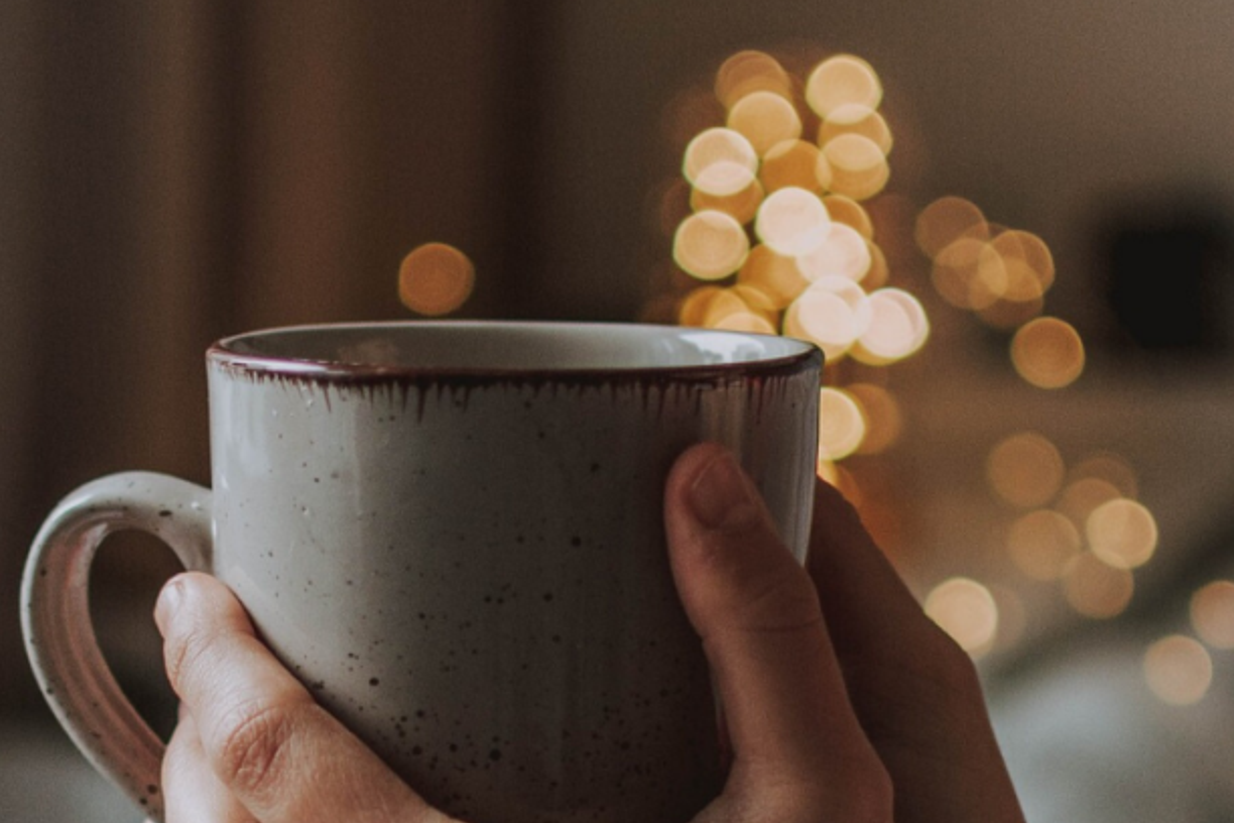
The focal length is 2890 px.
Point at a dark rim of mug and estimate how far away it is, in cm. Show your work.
Position in the image: (363, 374)
Opposite edges: (210, 354), (821, 358)
Size in pixels = √((821 − 210)² + (358 − 354)²) = 611 px
Actual size ≈ 9.0 cm
Depth = focal length × actual size / size in pixels = 2890 × 9.0 / 611 = 42.6 cm
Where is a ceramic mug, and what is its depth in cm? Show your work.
Position in the image: (456, 557)
Opposite edges: (23, 588), (809, 533)
Size in pixels = √((809 − 23)² + (588 − 533)²) = 788 px
Actual size ≈ 11.5 cm
Depth = focal length × actual size / size in pixels = 2890 × 11.5 / 788 = 42.2 cm
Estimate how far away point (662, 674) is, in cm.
42.9
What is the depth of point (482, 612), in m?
0.418
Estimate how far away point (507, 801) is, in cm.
42.7
